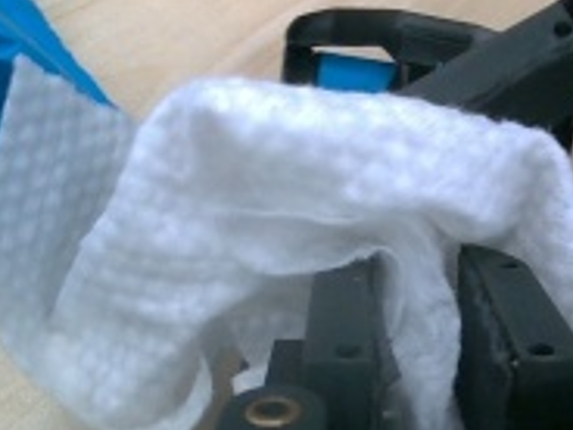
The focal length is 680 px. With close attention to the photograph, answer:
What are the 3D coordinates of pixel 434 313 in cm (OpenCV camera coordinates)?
(1.8, 1.2, 8.2)

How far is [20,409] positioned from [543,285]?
10.3 cm

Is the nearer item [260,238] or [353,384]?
[353,384]

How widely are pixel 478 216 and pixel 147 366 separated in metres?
0.048

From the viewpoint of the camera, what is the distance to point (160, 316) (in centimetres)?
9.1

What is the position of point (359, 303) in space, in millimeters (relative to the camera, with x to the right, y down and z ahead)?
(8, 10, 76)

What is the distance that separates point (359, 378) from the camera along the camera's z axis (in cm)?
6.4

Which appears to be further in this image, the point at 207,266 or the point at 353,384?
the point at 207,266

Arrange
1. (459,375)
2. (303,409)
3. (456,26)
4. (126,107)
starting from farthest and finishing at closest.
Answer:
(126,107) > (456,26) > (459,375) > (303,409)

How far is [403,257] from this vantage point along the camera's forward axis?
0.085 m

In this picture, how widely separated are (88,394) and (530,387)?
6.3cm

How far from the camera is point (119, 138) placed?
3.98 inches

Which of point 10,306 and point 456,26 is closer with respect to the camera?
point 10,306

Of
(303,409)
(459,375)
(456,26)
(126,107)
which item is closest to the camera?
(303,409)

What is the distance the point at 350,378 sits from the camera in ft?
0.211

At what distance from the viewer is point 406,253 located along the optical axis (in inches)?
3.34

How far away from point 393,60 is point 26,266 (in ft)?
0.302

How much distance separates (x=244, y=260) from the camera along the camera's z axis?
0.292 ft

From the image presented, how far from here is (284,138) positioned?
0.270ft

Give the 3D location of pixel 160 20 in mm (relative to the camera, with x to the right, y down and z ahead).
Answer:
(-33, -52, 190)

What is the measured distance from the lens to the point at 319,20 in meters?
0.148

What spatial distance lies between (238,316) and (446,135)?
0.037 metres

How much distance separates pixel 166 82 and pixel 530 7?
11.7cm
